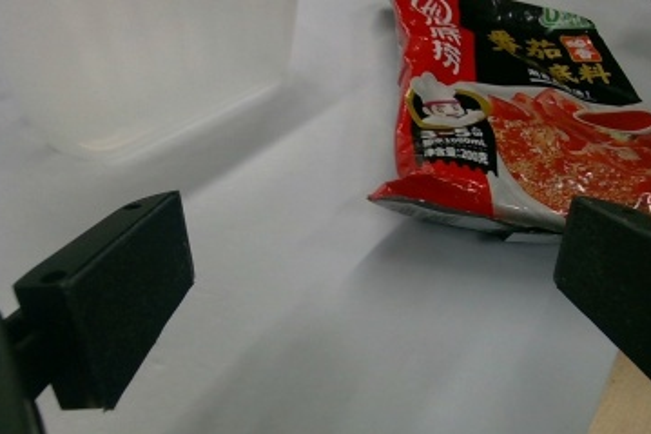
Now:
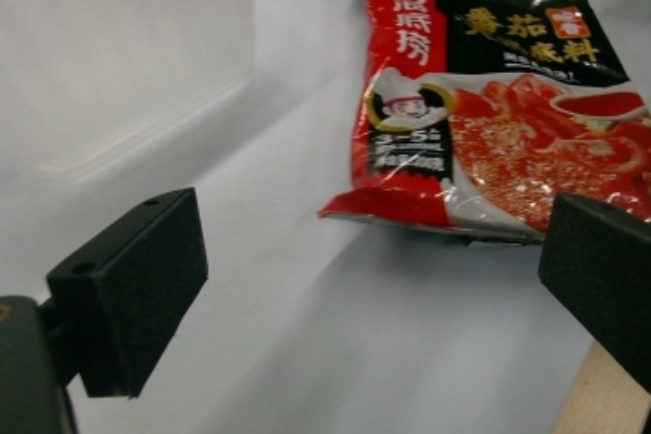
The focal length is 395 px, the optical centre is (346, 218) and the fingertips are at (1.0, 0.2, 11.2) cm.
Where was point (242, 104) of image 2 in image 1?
[275, 102]
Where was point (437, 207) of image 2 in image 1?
[484, 197]
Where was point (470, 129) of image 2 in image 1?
[510, 129]
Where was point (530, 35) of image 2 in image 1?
[547, 57]
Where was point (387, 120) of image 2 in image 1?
[427, 119]
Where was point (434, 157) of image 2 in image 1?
[478, 151]
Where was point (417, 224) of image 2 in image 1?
[466, 211]
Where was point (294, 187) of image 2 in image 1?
[332, 180]
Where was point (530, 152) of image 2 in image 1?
[565, 153]
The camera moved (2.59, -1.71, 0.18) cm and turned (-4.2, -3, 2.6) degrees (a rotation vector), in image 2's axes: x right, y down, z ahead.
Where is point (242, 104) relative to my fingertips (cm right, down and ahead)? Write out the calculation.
Match in image 1: (275, 102)
Lens distortion: small
Corrected for the turn = (275, 102) rotated by (4.2, 3, -2.6) degrees = (289, 74)
Shift in x = 289 − 242 = 47 px
Pixels from centre = 289 − 346 = -57 px
Depth = (focal length × move right − pixels from centre × move ahead) / shift = (395 × 2.59 − (-57) × 0.18) / 47 = (1023.05 − (-10.26)) / 47 = 1033.31 / 47 = 22.0 cm
Right of the camera = (x − centre x) × depth / focal length = (242 − 346) × 22.0 / 395 = -5.8 cm
Down from the camera = (y − centre y) × depth / focal length = (104 − 218) × 22.0 / 395 = -6.3 cm
Offset = (right, down, depth) − fingertips = (-5.8, -6.3, 22.0) − (1.0, 0.2, 11.2) = (-6.8, -6.5, 10.8) cm
Between the fingers? no
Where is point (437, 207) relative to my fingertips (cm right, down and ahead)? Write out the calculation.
Match in image 1: (484, 197)
Lens distortion: small
Corrected for the turn = (484, 197) rotated by (4.2, 3, -2.6) degrees = (507, 160)
Shift in x = 507 − 437 = 70 px
Pixels from centre = 507 − 346 = 161 px
Depth = (focal length × move right − pixels from centre × move ahead) / shift = (395 × 2.59 − 161 × 0.18) / 70 = (1023.05 − 28.98) / 70 = 994.07 / 70 = 14.2 cm
Right of the camera = (x − centre x) × depth / focal length = (437 − 346) × 14.2 / 395 = 3.3 cm
Down from the camera = (y − centre y) × depth / focal length = (207 − 218) × 14.2 / 395 = -0.4 cm
Offset = (right, down, depth) − fingertips = (3.3, -0.4, 14.2) − (1.0, 0.2, 11.2) = (2.3, -0.6, 3.0) cm
Between the fingers? no
